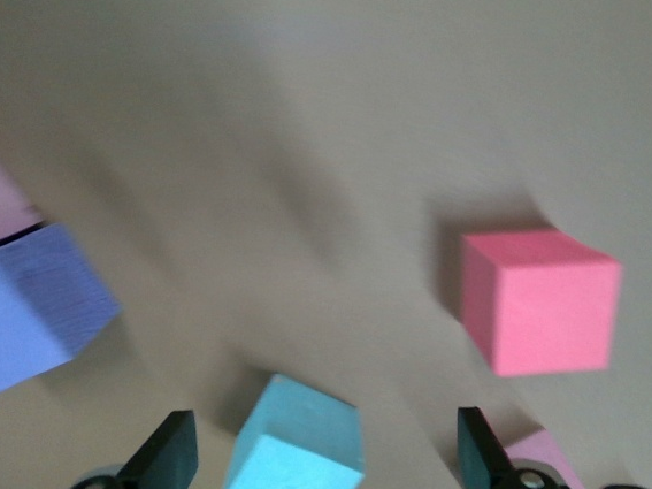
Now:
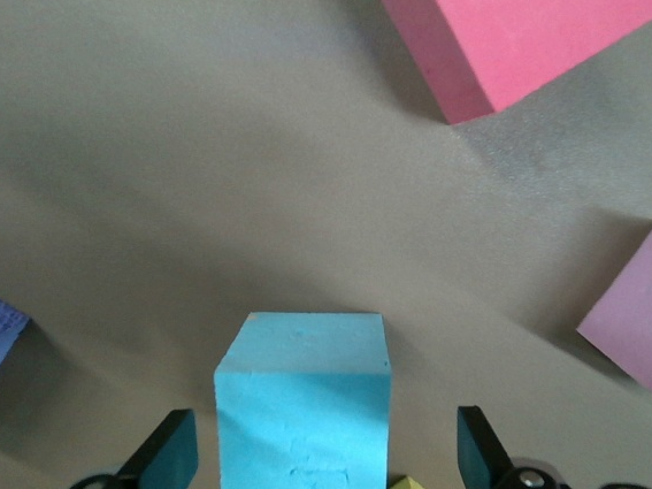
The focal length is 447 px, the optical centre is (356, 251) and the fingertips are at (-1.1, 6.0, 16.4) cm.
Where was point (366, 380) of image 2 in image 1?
[345, 469]
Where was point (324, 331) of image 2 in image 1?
[322, 414]
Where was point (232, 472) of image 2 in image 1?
out of view
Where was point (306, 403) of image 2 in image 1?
[302, 468]
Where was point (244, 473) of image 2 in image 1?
out of view
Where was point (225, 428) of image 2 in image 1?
[242, 459]
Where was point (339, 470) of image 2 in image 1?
out of view
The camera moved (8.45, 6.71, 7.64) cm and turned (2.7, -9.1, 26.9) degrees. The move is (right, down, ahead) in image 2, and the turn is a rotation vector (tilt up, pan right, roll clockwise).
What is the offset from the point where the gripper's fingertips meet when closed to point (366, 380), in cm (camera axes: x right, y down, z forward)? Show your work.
In image 1: (345, 469)
Lens distortion: small
Corrected for the turn = (345, 469) rotated by (-2.7, 9.1, -26.9) degrees = (525, 465)
Disparity in x = 525 - 366 = 159 px
Pixels from centre = 525 - 356 = 169 px
Depth = (focal length * move right - pixels from centre * move ahead) / disparity = (447 * 8.45 - 169 * 7.64) / 159 = (3777.15 - 1291.16) / 159 = 2485.99 / 159 = 15.6 cm
Right of the camera = (x - centre x) * depth / focal length = (366 - 356) * 15.6 / 447 = 0.3 cm
Down from the camera = (y - centre y) * depth / focal length = (380 - 251) * 15.6 / 447 = 4.5 cm
Offset = (right, down, depth) - fingertips = (0.3, 4.5, 15.6) - (-1.1, 6.0, 16.4) = (1.4, -1.5, -0.8) cm
Would closing now pinch that exact spot? maybe
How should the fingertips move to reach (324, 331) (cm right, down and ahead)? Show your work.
In image 1: (322, 414)
Lens distortion: small
Corrected for the turn = (322, 414) rotated by (-2.7, 9.1, -26.9) degrees = (476, 421)
Disparity in x = 476 - 324 = 152 px
Pixels from centre = 476 - 356 = 120 px
Depth = (focal length * move right - pixels from centre * move ahead) / disparity = (447 * 8.45 - 120 * 7.64) / 152 = (3777.15 - 916.8) / 152 = 2860.35 / 152 = 18.8 cm
Right of the camera = (x - centre x) * depth / focal length = (324 - 356) * 18.8 / 447 = -1.3 cm
Down from the camera = (y - centre y) * depth / focal length = (331 - 251) * 18.8 / 447 = 3.4 cm
Offset = (right, down, depth) - fingertips = (-1.3, 3.4, 18.8) - (-1.1, 6.0, 16.4) = (-0.2, -2.6, 2.4) cm
Would closing now pinch that exact spot? no
